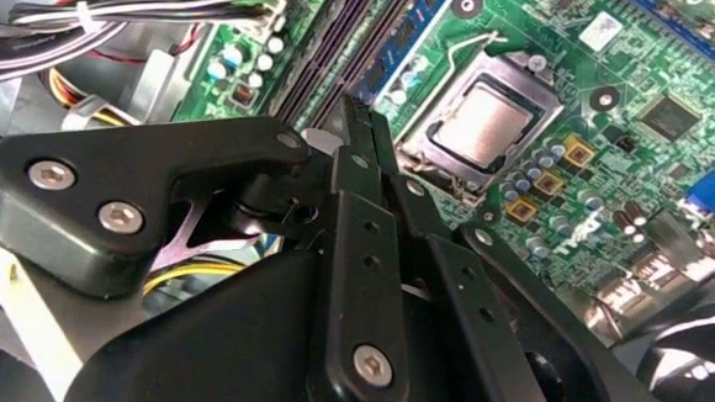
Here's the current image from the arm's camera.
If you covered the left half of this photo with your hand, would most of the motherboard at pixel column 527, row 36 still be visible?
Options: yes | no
yes

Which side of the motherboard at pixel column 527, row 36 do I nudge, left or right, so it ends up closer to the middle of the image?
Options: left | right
right

